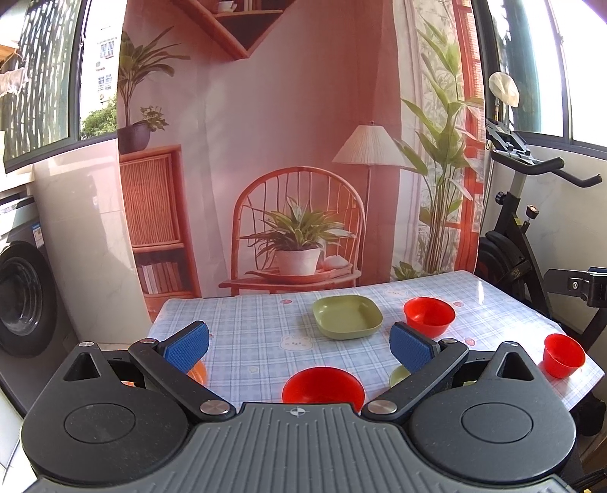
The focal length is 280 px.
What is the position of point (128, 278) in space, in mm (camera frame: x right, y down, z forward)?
(-787, 104, 1142)

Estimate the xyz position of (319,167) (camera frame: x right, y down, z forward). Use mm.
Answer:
(62, -261, 800)

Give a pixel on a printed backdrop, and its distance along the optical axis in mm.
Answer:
(295, 151), 773 mm

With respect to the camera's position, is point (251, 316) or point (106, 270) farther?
point (106, 270)

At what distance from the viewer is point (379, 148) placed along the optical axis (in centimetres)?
80.3

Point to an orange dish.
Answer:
(197,374)

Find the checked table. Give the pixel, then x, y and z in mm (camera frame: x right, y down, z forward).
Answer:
(250, 322), at (-110, 151, 633)

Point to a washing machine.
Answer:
(22, 288)

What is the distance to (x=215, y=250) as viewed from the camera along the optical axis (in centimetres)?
84.6

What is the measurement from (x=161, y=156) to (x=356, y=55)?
648 millimetres

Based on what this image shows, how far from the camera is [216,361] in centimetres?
50.4

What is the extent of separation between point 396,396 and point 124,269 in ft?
4.393

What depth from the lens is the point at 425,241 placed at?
37.66 inches

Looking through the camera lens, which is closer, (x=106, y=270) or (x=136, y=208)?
(x=136, y=208)

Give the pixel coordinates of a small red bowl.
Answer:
(563, 354)

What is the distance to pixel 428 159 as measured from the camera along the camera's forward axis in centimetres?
84.3

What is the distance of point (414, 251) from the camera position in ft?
3.173

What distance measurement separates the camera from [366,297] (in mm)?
661

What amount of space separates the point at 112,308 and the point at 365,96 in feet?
4.648

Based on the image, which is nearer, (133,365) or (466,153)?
(133,365)

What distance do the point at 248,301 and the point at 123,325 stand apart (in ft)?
3.105

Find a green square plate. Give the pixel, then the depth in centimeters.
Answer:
(347, 316), 64.3 centimeters

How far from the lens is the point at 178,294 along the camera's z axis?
0.868 metres
